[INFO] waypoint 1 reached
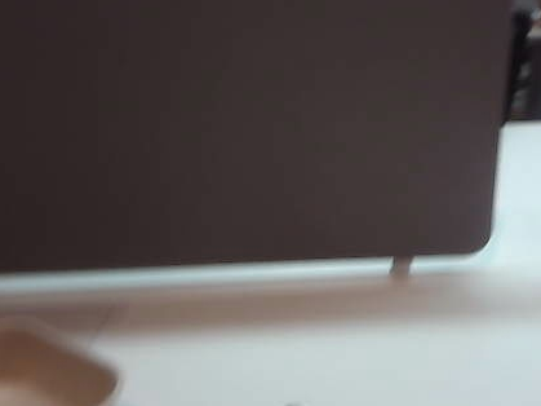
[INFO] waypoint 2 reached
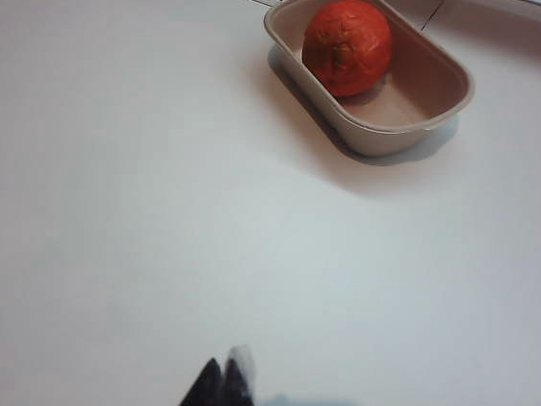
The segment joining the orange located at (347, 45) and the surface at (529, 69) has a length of 199mm.
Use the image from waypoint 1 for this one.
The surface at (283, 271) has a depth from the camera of 718mm.
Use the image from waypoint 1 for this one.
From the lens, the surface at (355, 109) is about 584mm away.
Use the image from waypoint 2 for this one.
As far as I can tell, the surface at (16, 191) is 334mm from the camera.
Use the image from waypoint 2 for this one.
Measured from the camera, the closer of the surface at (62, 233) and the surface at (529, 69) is the surface at (62, 233).
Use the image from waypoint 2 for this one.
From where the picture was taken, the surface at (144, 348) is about 264mm away.
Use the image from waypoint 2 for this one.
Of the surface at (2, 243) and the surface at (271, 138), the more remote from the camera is the surface at (271, 138).
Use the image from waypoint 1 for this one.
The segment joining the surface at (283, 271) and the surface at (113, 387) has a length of 295mm.
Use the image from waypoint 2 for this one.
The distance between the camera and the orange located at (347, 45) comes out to 337mm.
